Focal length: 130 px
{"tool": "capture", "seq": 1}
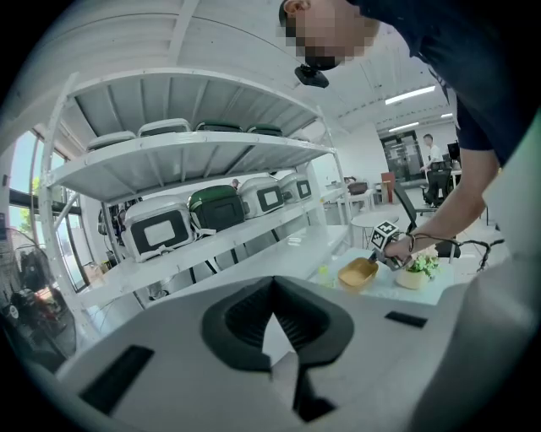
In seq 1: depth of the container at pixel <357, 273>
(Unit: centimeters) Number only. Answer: 45.5
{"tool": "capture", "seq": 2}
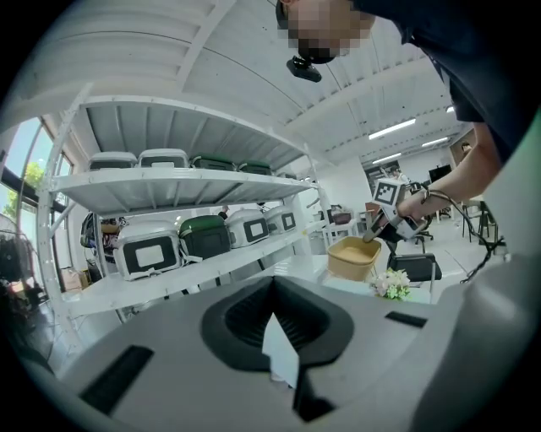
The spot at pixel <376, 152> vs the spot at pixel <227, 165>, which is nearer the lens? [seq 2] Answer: spot at pixel <227, 165>
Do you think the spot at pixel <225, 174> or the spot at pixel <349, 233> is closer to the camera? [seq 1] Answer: spot at pixel <225, 174>
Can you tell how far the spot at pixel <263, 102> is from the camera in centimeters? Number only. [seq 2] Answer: 154.5
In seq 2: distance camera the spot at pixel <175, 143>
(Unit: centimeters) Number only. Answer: 73.6
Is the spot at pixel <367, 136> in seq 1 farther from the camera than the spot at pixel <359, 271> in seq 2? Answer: Yes
